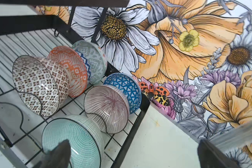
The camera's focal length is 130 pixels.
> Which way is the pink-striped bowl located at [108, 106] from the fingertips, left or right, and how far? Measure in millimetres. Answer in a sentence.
The off-center distance of the pink-striped bowl located at [108, 106] from the gripper centerline is 68 millimetres to the left.
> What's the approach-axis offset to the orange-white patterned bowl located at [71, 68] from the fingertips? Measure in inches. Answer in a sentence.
The gripper's remaining advance to be level with the orange-white patterned bowl located at [71, 68] is 10.3 inches.
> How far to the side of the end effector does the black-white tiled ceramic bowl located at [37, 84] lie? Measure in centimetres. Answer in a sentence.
Measured sideways from the fingers, the position of the black-white tiled ceramic bowl located at [37, 84] is 21.4 centimetres to the left.
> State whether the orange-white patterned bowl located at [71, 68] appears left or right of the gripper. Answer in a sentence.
In this image, the orange-white patterned bowl located at [71, 68] sits on the gripper's left.
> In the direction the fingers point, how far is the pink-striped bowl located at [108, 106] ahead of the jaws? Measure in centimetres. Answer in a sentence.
The pink-striped bowl located at [108, 106] lies ahead of the gripper tips, along the gripper axis, by 21.0 centimetres.
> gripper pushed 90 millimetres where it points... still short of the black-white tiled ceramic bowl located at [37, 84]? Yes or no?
yes
